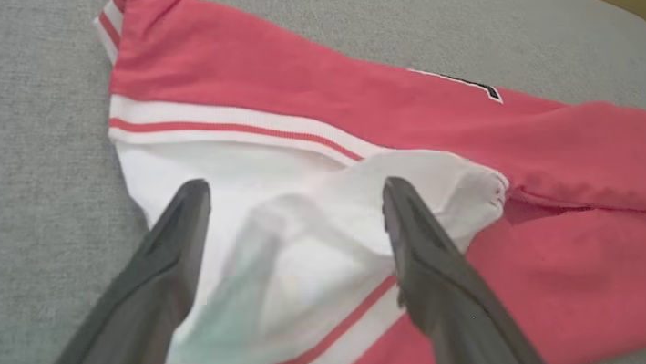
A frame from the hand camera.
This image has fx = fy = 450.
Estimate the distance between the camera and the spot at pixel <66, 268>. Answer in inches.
5 inches

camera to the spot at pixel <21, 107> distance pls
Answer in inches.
6 inches

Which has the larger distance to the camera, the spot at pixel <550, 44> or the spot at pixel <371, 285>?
the spot at pixel <550, 44>

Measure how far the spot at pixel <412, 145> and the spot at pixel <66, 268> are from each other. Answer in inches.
6 inches

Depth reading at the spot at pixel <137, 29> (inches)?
7 inches

